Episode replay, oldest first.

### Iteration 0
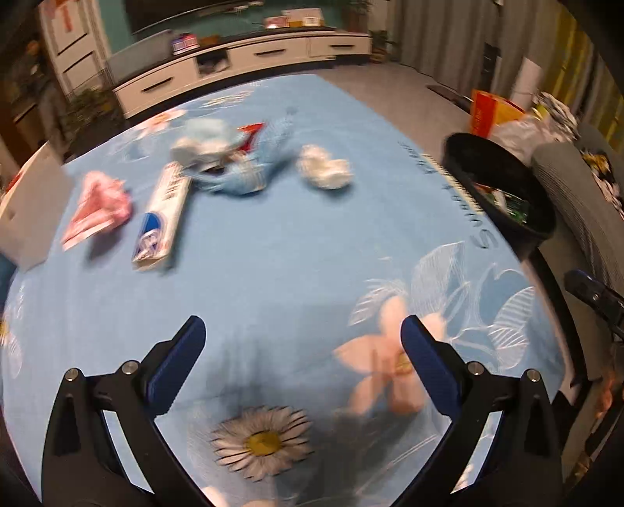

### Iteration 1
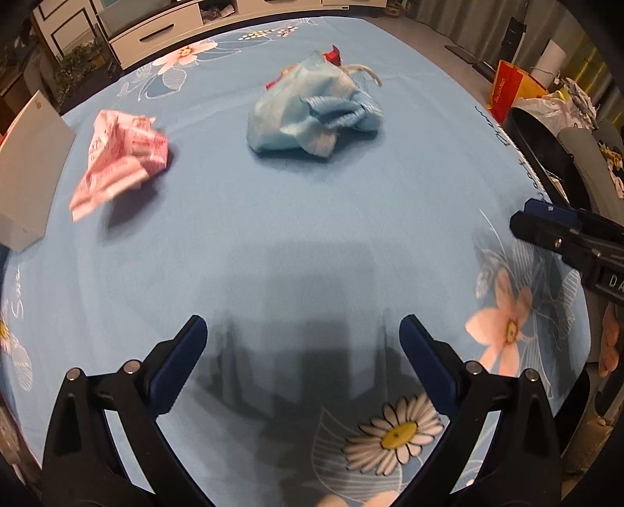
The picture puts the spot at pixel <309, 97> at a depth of 127 millimeters.
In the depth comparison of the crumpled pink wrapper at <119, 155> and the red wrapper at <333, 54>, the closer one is the crumpled pink wrapper.

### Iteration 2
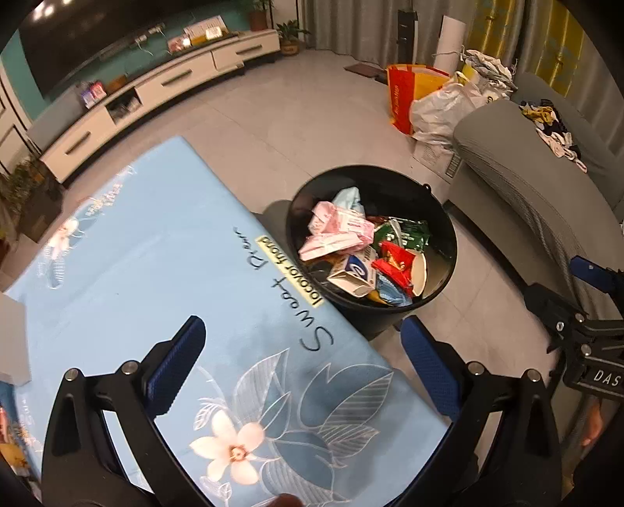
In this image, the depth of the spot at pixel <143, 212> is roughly 328 millimeters.
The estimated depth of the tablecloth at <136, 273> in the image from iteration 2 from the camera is 279 millimeters.
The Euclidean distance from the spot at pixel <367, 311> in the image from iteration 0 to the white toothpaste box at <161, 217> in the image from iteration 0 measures 205 millimeters.
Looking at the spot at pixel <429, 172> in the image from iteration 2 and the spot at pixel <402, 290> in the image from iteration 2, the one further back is the spot at pixel <429, 172> in the image from iteration 2.
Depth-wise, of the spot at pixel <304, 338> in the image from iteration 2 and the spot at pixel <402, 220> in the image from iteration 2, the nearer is the spot at pixel <304, 338> in the image from iteration 2.
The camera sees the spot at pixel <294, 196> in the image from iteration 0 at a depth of 238 millimeters.
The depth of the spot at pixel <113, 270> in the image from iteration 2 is 282 millimeters.
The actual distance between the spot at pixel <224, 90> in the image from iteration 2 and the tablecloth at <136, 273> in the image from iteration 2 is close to 1687 millimeters.
